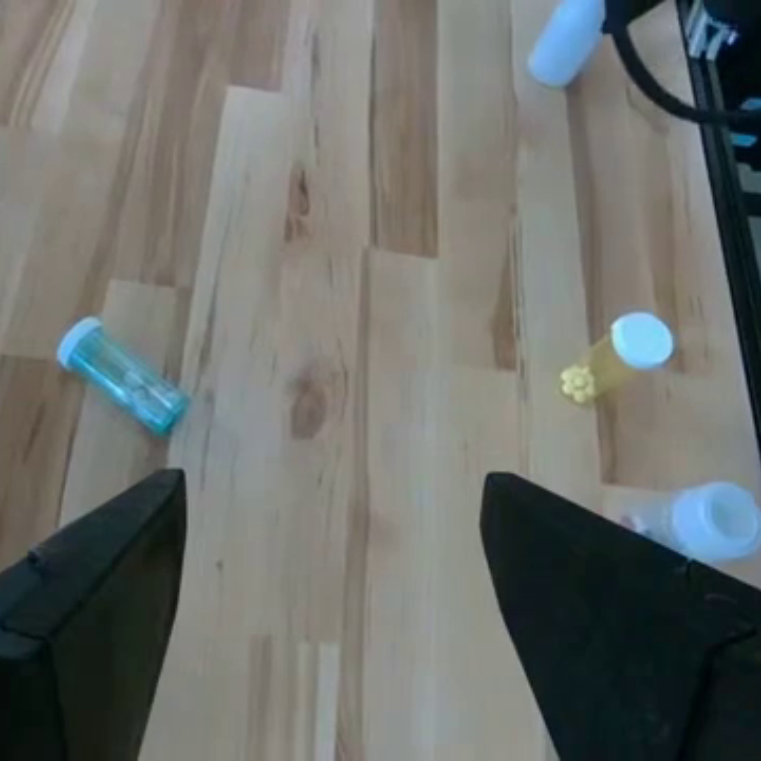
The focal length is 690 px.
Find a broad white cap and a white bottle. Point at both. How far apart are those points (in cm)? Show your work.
Broad white cap: at (641, 335), depth ≈ 31.6 cm
White bottle: at (569, 39), depth ≈ 42.2 cm
Gap in the image plane ≈ 19.3 cm
Depth gap = 42.2 − 31.6 = 10.6 cm
Distance = √(gap in the image plane² + depth gap²) = √(19.3² + 10.6²) = 22.0 cm
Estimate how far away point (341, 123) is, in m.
0.415
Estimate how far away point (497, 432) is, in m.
0.357
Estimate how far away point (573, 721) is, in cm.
8.1
